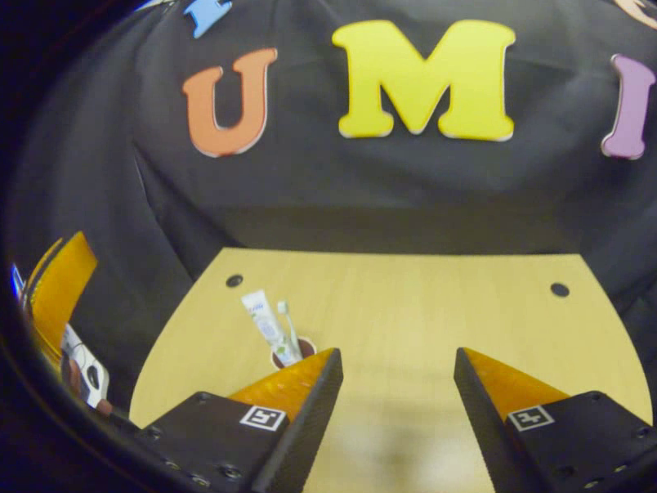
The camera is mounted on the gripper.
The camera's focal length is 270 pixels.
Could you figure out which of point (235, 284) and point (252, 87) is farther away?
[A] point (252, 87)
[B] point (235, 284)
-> [B] point (235, 284)
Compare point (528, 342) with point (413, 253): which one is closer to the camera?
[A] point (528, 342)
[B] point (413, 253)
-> [A] point (528, 342)
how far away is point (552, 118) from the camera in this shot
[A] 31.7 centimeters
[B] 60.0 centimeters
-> [A] 31.7 centimeters
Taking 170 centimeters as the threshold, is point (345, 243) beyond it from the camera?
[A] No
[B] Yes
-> [A] No
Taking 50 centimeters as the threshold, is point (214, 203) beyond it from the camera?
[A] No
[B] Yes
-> [B] Yes
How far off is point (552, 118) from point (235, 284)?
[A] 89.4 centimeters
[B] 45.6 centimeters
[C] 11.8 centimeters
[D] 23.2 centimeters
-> [A] 89.4 centimeters
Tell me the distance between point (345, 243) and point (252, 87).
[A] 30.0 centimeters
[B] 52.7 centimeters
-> [B] 52.7 centimeters
